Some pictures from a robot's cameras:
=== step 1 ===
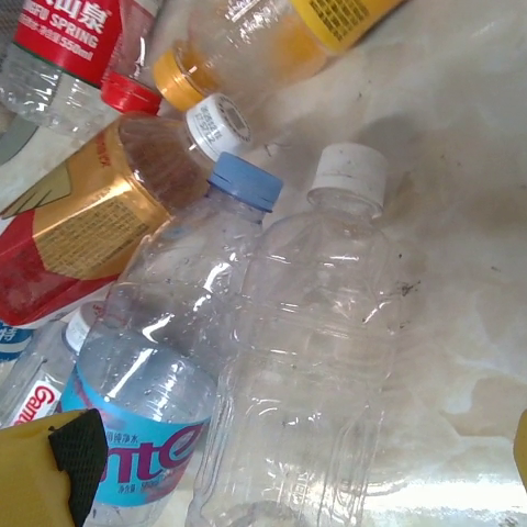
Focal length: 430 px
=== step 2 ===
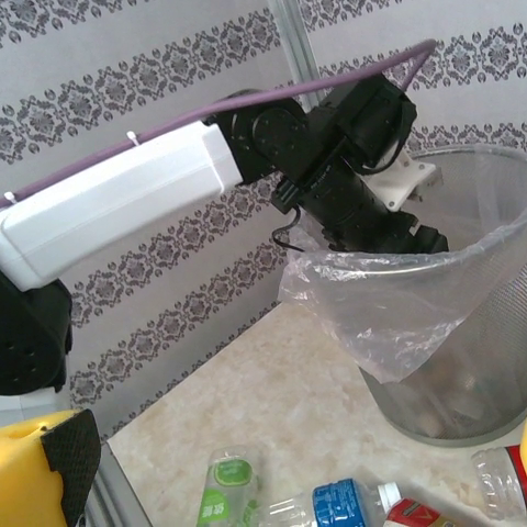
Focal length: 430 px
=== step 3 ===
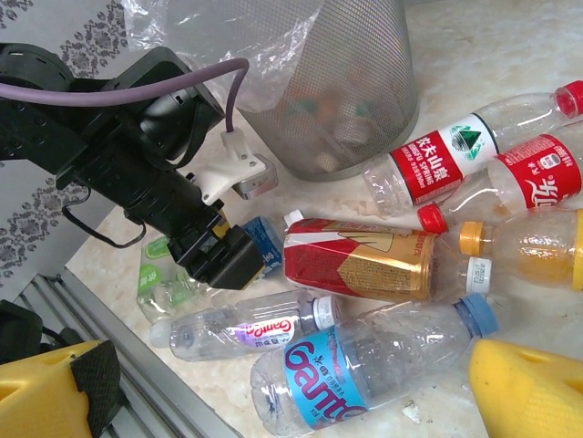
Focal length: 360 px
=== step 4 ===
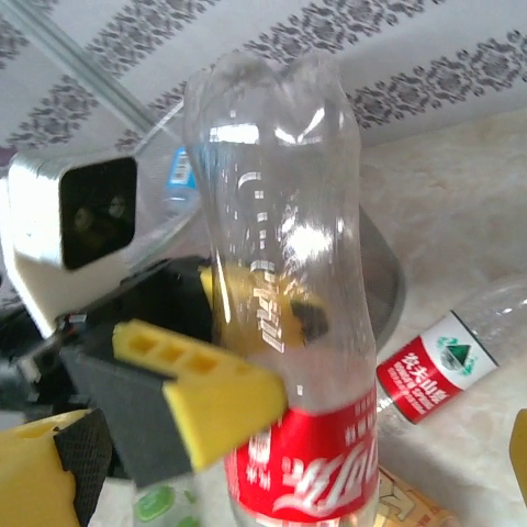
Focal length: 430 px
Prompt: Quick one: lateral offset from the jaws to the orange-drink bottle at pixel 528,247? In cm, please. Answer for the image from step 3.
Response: 18.0 cm right

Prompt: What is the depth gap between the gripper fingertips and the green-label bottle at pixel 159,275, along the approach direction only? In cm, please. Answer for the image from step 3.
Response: Approximately 29.9 cm

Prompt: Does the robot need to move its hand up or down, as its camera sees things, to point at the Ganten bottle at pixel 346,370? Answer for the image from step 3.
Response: Down

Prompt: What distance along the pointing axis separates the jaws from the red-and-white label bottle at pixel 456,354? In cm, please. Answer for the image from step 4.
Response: Approximately 22.8 cm

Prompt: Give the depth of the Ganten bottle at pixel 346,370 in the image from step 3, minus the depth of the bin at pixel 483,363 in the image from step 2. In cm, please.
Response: -17.3 cm

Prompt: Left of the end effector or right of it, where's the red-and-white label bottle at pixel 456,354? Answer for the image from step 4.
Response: Right

